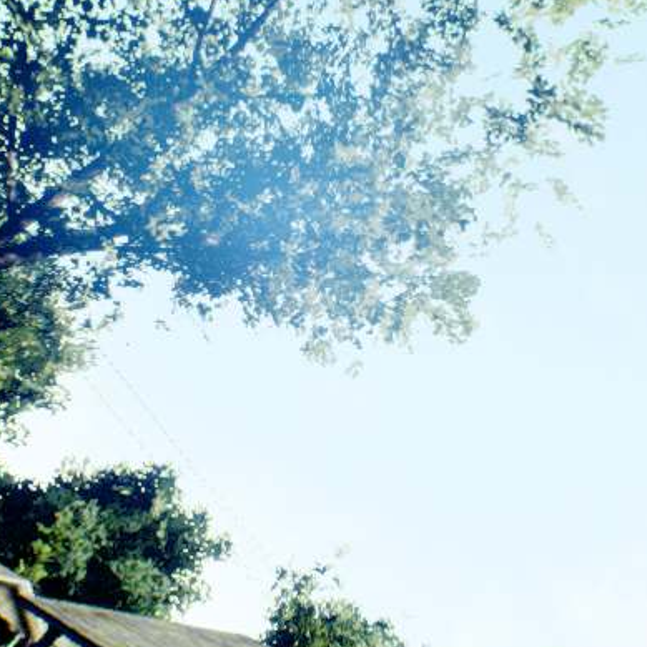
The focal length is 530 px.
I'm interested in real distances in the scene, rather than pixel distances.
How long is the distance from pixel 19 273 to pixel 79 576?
36469 mm

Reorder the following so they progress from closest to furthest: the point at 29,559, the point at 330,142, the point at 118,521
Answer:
the point at 330,142, the point at 29,559, the point at 118,521

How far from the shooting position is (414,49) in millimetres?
10193

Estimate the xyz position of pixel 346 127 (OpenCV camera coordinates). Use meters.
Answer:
(0.51, -4.36, 11.28)

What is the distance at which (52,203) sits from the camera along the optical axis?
10.0 m

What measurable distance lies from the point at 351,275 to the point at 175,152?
6.16 m

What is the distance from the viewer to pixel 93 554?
72.1 metres

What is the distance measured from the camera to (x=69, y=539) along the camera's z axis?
216 ft

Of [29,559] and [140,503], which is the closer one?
[29,559]

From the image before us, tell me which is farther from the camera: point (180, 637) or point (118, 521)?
point (118, 521)

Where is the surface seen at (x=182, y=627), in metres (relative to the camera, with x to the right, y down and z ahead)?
(-3.16, 6.67, 12.61)

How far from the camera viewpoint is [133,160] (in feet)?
29.7

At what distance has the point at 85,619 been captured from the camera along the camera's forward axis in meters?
10.2

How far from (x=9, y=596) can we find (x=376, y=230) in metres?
41.0

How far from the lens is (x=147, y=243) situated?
16.1 m

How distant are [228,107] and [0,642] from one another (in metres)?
48.8

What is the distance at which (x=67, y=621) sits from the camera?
9581 millimetres

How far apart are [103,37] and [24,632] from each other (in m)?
43.2

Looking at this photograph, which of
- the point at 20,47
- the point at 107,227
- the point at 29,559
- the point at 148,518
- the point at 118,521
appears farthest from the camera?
the point at 148,518

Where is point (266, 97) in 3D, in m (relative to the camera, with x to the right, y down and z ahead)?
(-1.22, -4.92, 11.00)

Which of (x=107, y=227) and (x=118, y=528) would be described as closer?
(x=107, y=227)

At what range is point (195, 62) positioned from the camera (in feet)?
34.6

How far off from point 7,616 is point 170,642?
3566cm
